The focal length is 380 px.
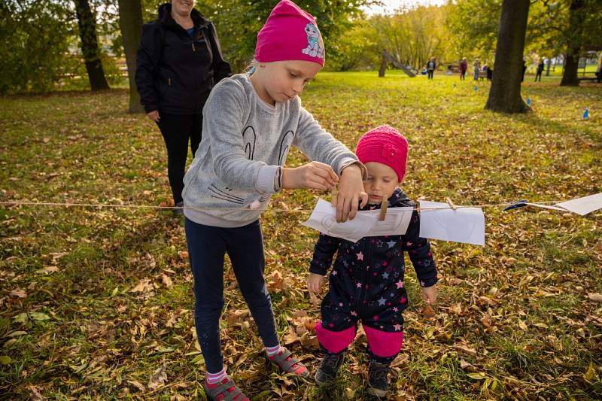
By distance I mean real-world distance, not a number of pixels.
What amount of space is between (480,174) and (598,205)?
15.4ft

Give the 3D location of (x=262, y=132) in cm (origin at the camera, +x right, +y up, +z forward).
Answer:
(-20, 35, 196)

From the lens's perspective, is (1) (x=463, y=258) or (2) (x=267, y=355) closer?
(2) (x=267, y=355)

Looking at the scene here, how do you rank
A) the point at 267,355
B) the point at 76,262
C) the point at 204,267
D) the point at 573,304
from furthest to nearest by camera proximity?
the point at 76,262
the point at 573,304
the point at 267,355
the point at 204,267

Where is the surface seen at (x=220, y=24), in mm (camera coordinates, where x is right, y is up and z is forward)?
(-4714, 10261, 22391)

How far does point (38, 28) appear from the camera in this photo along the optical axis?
18125 millimetres

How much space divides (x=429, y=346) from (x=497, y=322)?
0.70 meters

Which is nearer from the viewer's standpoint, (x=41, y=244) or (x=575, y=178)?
(x=41, y=244)

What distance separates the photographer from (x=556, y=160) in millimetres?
7086

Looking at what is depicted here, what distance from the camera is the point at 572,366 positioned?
275 cm

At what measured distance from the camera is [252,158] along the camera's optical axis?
199 cm

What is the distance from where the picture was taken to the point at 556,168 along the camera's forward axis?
668 centimetres

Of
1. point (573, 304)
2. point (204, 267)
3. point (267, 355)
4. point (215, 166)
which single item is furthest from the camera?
point (573, 304)

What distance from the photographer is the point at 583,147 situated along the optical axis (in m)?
7.86

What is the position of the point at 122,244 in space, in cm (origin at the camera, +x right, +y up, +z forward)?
(-210, -51, 452)

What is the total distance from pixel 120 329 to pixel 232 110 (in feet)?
7.87

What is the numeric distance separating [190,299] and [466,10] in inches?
1052

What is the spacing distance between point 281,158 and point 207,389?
1.57 meters

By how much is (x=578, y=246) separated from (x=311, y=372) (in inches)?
133

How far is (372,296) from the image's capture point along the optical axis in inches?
88.8

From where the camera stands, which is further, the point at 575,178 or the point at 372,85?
the point at 372,85

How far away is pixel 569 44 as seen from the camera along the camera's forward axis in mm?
20719

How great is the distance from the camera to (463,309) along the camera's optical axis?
11.2ft
